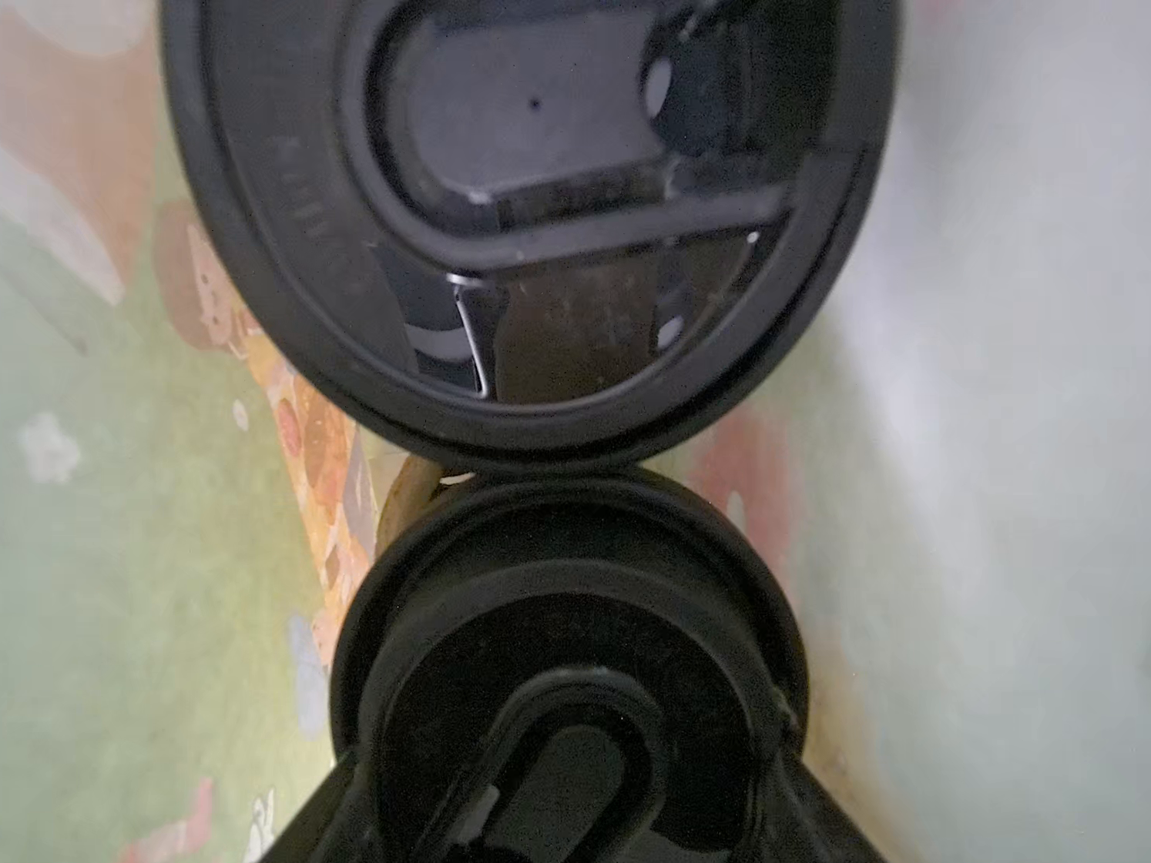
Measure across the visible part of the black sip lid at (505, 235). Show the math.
Actual size ≈ 8.1 cm
Edges: (213, 235), (854, 235)
Apparent size = 854 - 213 = 641 px
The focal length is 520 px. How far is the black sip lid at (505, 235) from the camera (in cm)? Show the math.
Distance = focal length × actual size / apparent size = 520 × 8.1 / 641 = 6.6 cm
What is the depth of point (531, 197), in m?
0.064
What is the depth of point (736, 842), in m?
0.069
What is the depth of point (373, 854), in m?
0.081
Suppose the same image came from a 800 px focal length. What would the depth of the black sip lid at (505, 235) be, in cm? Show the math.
Distance = focal length × actual size / apparent size = 800 × 8.1 / 641 = 10.1 cm
